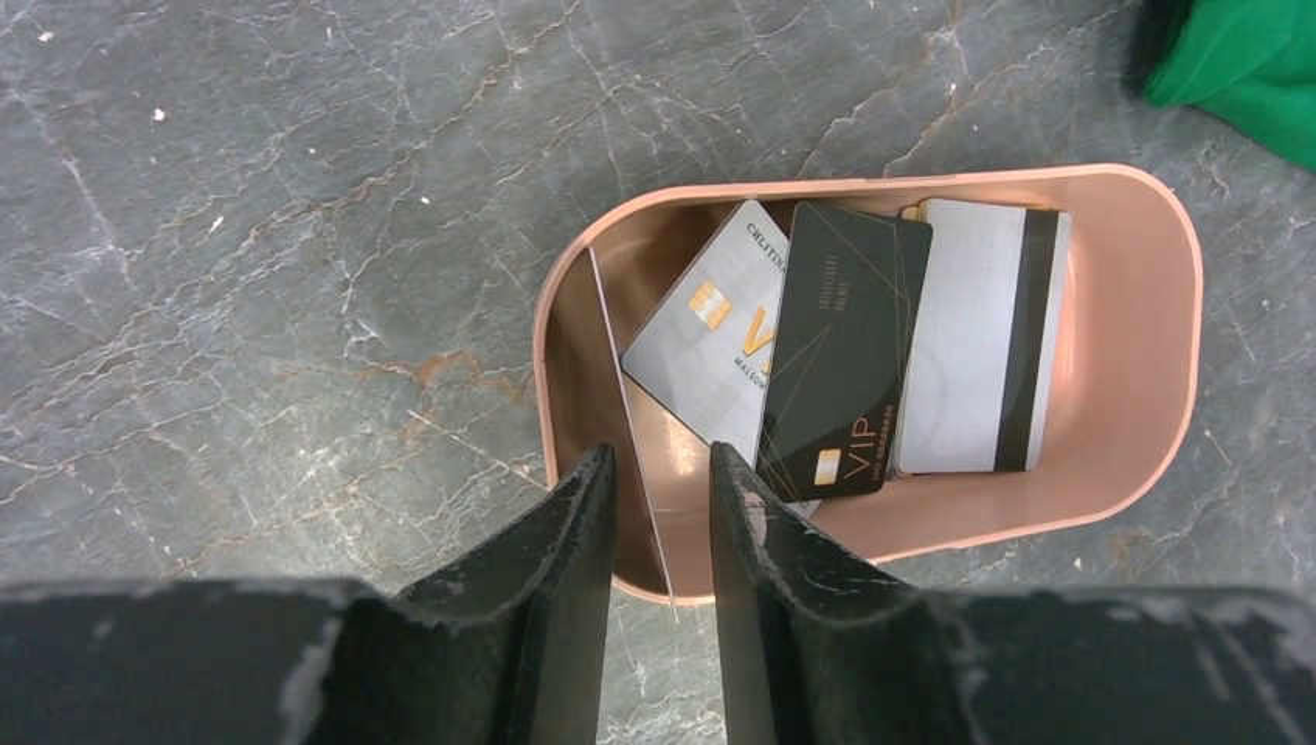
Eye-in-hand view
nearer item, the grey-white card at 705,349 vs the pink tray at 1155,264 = the grey-white card
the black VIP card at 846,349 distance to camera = 19.3 cm
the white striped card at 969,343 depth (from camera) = 21.2 cm
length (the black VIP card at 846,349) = 8.4 cm
